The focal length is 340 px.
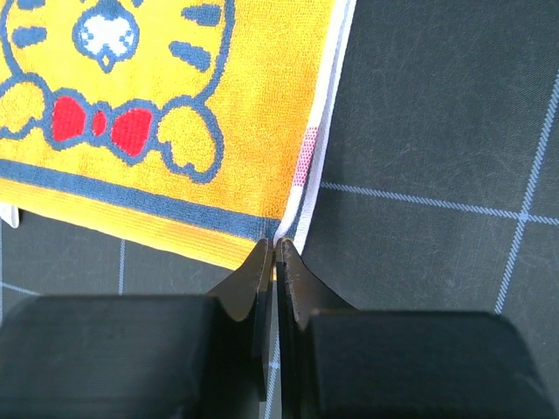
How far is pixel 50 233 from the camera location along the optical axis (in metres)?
0.232

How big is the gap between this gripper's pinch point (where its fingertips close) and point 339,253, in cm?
4.6

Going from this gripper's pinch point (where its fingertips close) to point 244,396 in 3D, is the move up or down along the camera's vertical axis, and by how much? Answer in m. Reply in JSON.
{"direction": "down", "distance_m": 0.022}

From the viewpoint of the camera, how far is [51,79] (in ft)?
0.657

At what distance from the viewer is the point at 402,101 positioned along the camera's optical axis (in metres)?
0.162

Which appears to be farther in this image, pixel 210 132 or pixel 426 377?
pixel 210 132

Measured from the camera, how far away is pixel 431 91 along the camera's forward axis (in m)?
0.158

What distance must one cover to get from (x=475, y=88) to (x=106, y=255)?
9.01 inches

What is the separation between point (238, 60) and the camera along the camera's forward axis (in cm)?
17.1

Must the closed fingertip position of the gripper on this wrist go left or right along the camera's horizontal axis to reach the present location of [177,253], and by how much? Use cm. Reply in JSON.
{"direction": "left", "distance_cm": 5.3}

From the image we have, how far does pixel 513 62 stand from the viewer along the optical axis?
14.8 cm

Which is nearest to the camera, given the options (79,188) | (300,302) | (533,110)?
(300,302)

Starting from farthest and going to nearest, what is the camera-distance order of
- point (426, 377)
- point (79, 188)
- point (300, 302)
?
point (79, 188) → point (300, 302) → point (426, 377)

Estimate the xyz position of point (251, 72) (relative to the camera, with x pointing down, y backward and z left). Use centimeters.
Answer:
(-6.8, -17.0, 1.5)

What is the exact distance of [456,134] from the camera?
0.519 feet

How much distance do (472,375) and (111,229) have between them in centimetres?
20.0

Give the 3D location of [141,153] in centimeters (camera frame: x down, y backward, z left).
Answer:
(-3.1, -18.8, 7.7)

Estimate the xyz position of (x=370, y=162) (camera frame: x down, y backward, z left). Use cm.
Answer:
(-2.3, -17.0, -4.5)

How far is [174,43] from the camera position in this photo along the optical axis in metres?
0.178

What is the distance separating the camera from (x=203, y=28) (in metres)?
0.174

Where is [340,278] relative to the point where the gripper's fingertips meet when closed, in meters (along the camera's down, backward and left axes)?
(0.019, -0.032, -0.034)

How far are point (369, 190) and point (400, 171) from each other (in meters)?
0.018

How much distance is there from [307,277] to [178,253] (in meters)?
0.107

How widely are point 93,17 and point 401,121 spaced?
177 millimetres

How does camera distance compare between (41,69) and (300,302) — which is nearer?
(300,302)

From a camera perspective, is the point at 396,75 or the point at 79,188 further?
the point at 79,188
